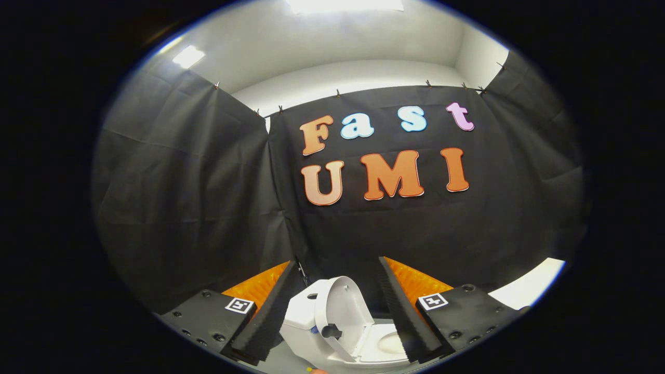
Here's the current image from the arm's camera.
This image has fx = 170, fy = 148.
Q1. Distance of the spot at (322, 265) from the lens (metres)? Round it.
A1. 1.19 m.

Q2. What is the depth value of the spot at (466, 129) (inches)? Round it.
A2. 35 in.

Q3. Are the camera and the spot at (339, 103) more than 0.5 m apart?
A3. Yep.

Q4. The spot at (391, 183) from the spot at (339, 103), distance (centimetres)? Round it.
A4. 84 cm.

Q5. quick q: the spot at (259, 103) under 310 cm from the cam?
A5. Yep.

